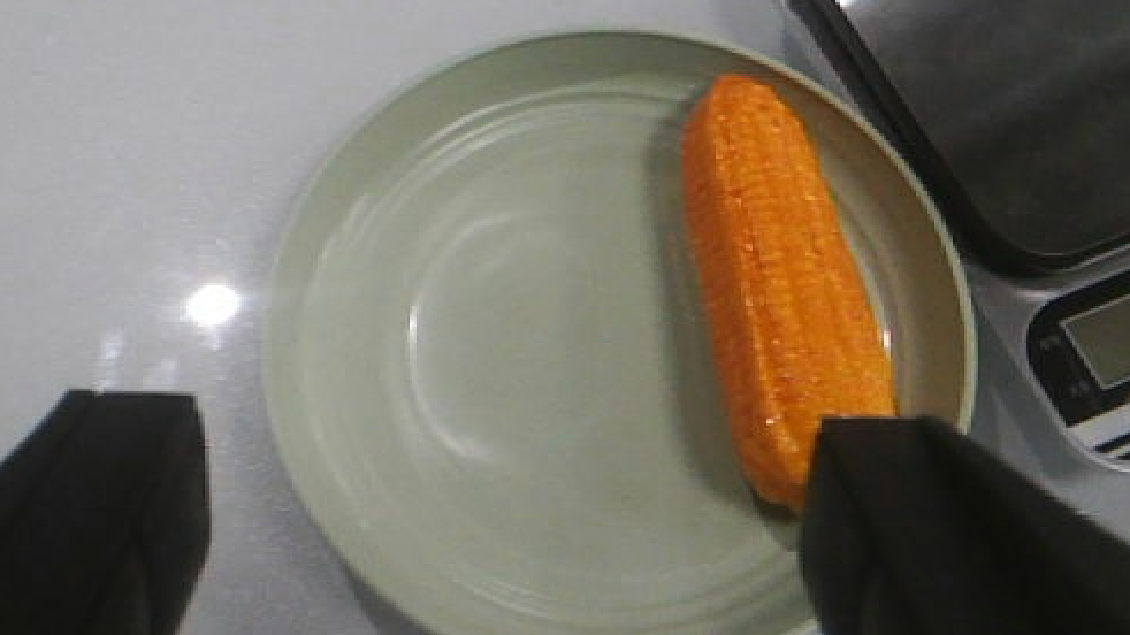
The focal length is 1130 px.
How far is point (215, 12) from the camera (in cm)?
41.5
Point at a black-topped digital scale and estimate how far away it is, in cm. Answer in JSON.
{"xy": [1041, 37], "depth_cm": 35.0}
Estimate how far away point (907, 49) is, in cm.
34.9
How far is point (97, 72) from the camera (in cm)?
40.3
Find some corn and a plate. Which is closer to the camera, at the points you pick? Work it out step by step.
Corn: at (776, 284), depth ≈ 30.4 cm
Plate: at (491, 337), depth ≈ 33.7 cm
Compare the depths: 30.4 < 33.7
Closer to the camera: corn
